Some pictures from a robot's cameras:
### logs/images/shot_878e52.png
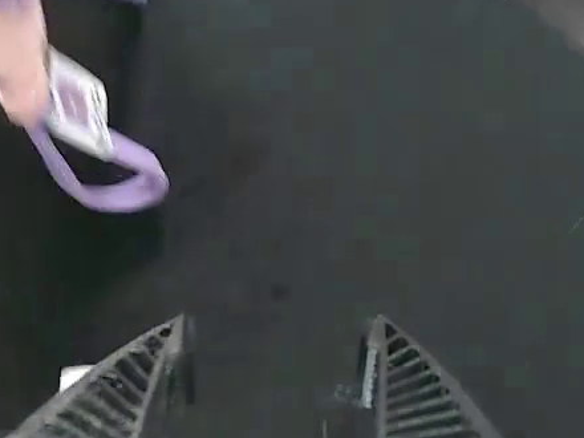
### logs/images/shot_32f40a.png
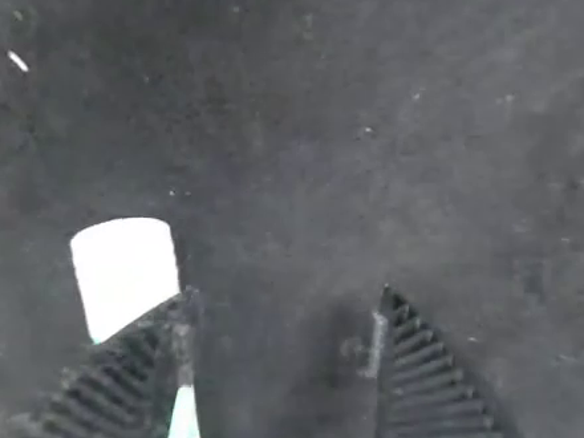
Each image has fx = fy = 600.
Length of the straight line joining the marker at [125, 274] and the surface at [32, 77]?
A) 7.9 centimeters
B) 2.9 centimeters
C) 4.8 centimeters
C
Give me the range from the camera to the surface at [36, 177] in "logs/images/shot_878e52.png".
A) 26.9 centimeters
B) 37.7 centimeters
A
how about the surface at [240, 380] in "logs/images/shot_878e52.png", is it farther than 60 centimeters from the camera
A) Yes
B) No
B
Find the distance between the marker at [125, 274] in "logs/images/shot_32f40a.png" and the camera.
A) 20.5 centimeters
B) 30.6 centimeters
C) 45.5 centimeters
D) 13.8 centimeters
D
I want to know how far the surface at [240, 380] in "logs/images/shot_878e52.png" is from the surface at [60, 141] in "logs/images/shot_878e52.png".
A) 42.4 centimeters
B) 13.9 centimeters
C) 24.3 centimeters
B
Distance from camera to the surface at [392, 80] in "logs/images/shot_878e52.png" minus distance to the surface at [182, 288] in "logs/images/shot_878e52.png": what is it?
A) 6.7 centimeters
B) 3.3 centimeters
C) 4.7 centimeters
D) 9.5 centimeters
A
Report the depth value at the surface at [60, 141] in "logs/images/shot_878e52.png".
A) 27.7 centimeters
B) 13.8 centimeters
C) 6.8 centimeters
A
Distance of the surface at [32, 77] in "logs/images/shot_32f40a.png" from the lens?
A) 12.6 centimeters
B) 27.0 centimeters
A
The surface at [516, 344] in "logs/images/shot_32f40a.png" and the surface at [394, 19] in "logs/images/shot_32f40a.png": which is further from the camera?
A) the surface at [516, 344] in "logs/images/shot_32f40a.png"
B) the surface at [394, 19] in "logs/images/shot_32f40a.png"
A
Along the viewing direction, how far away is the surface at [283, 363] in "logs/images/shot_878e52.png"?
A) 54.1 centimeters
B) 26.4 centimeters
B
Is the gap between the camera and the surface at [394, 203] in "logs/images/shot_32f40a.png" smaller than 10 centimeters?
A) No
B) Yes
A
